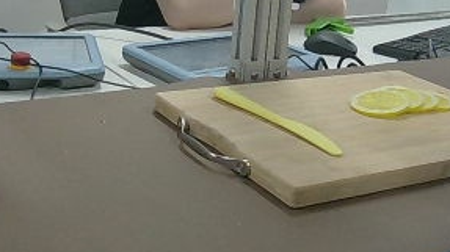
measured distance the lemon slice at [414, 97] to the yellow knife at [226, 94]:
19 cm
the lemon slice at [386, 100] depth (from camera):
72 cm
